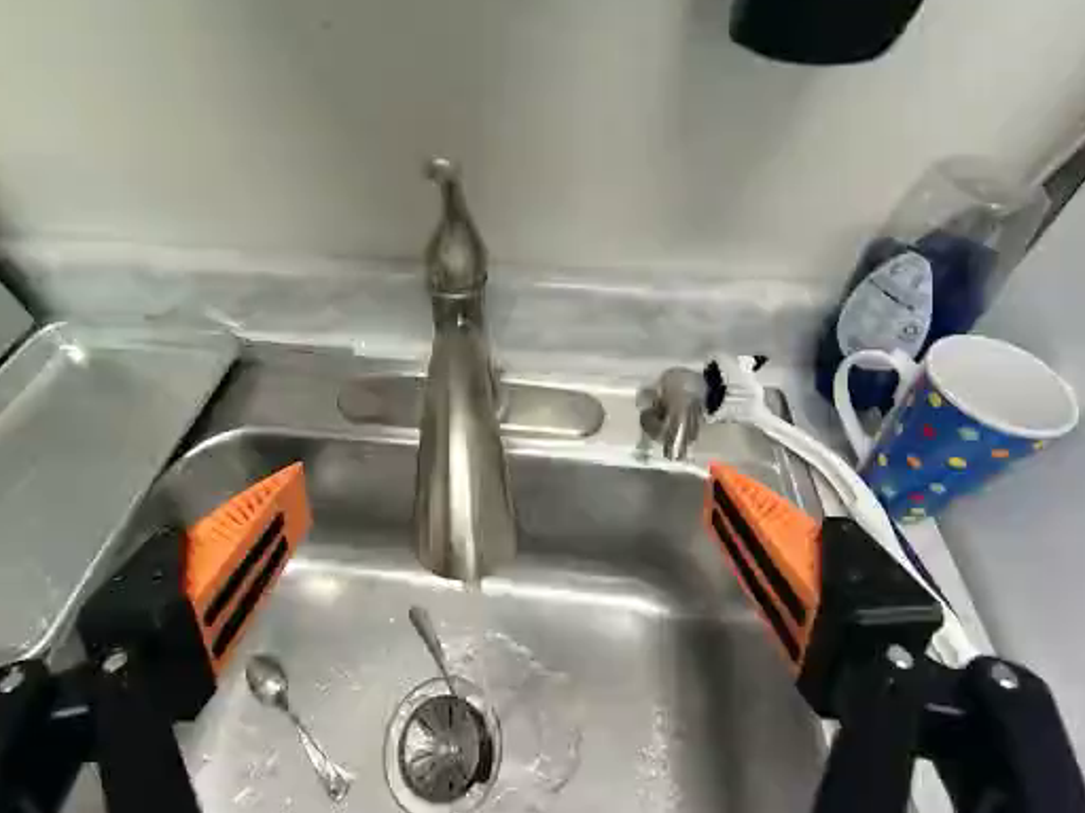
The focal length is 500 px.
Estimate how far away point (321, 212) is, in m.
0.481
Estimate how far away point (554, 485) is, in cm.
48.9
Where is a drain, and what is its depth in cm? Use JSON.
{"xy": [443, 739], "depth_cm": 49.7}
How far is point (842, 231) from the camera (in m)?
0.437
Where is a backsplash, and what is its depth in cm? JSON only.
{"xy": [159, 41], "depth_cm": 38.0}
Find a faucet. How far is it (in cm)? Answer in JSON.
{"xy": [463, 498], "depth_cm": 23.1}
